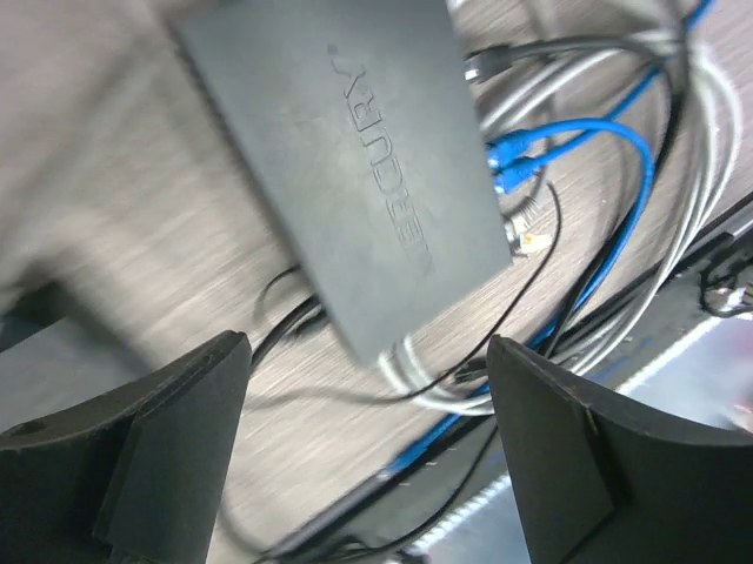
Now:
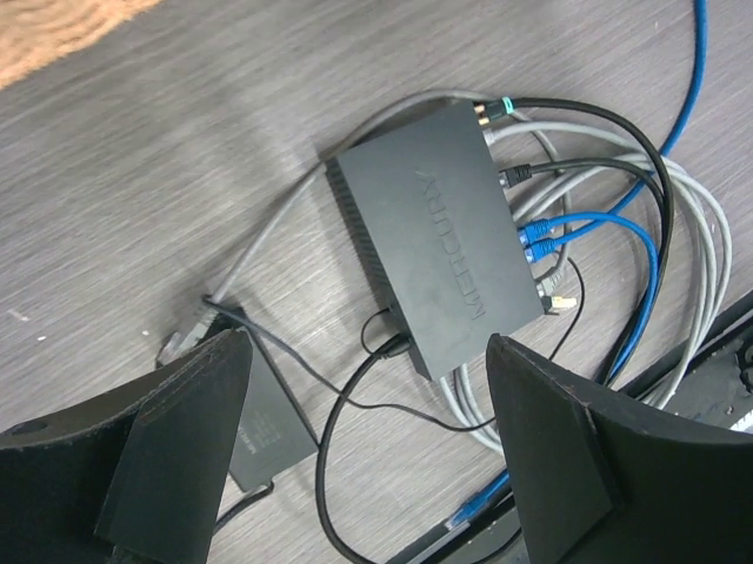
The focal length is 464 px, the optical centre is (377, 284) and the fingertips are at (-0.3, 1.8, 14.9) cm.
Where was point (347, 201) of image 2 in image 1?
[217, 109]
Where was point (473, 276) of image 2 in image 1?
[420, 222]
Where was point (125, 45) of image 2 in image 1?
out of view
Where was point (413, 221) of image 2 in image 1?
[329, 143]
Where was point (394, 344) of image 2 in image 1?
[309, 319]
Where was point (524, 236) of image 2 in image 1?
[494, 158]
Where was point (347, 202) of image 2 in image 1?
[217, 111]
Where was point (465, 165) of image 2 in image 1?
[417, 44]
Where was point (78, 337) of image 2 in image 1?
out of view
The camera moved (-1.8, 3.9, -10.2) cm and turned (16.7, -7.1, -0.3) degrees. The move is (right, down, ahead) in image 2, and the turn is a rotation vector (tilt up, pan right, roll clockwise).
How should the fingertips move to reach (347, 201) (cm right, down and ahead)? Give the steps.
In image 1: (217, 109)
Lens distortion: small
Without the rotation = (217, 109) rotated by (-16.7, 7.1, 0.3) degrees = (287, 255)
Shift in x = 287 - 347 = -60 px
Pixels from centre = 287 - 377 = -90 px
Depth = (focal length * move right - pixels from centre * move ahead) / shift = (464 * (-1.8) - (-90) * (-10.2)) / (-60) = (-835.2 - 918) / (-60) = -1753.2 / (-60) = 29.2 cm
Right of the camera = (x - centre x) * depth / focal length = (347 - 377) * 29.2 / 464 = -1.9 cm
Down from the camera = (y - centre y) * depth / focal length = (201 - 284) * 29.2 / 464 = -5.2 cm
From the fingertips = (right, down, depth) - fingertips = (-1.9, -5.2, 29.2) - (-0.3, 1.8, 14.9) = (-1.6, -7.0, 14.3) cm
Would closing now pinch that exact spot? no
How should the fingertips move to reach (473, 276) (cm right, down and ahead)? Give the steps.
In image 1: (420, 222)
Lens distortion: small
Without the rotation = (420, 222) rotated by (-16.7, 7.1, 0.3) degrees = (480, 359)
Shift in y = 359 - 276 = 83 px
Pixels from centre = 359 - 284 = 75 px
Depth = (focal length * move down - pixels from centre * move ahead) / shift = (464 * 3.9 - 75 * (-10.2)) / 83 = (1809.6 - (-765)) / 83 = 2574.6 / 83 = 31.0 cm
Right of the camera = (x - centre x) * depth / focal length = (473 - 377) * 31.0 / 464 = 6.4 cm
Down from the camera = (y - centre y) * depth / focal length = (276 - 284) * 31.0 / 464 = -0.5 cm
From the fingertips = (right, down, depth) - fingertips = (6.4, -0.5, 31.0) - (-0.3, 1.8, 14.9) = (6.7, -2.3, 16.1) cm
Would closing now pinch that exact spot? no
